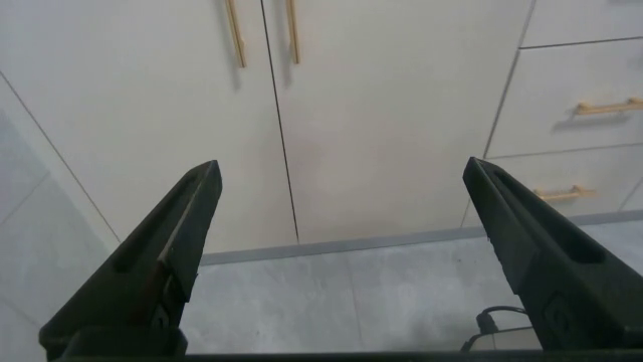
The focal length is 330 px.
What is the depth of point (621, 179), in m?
0.77
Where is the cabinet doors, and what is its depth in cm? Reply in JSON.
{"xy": [402, 111], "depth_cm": 58.9}
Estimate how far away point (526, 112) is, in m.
0.61
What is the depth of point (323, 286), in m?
0.83
